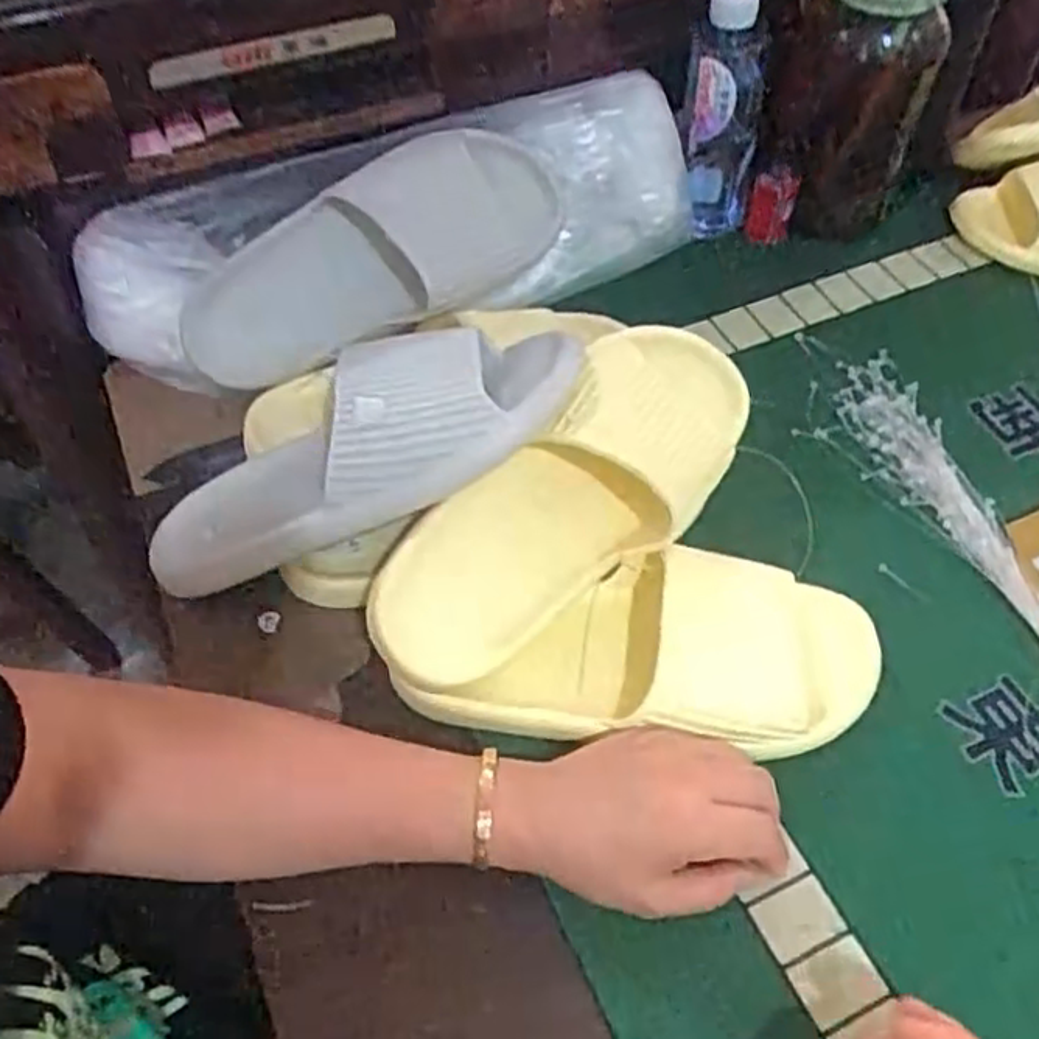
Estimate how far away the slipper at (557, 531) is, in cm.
52.5
